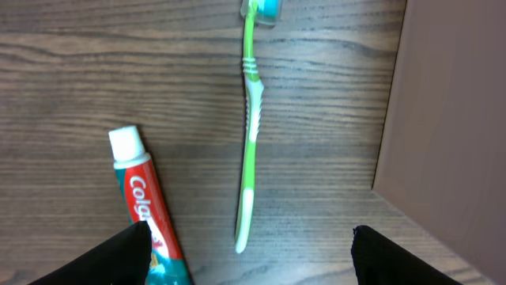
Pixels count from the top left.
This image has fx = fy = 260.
the toothbrush alignment move from the gripper's centerline:
Right: 0.1 cm and up: 3.5 cm
the toothbrush forward separation from the jaw tips along the gripper's pointing direction:
8.8 cm
sensor-to-toothpaste tube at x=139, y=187 distance:
15.6 cm
lateral correction for the toothpaste tube:
Left: 6.9 cm
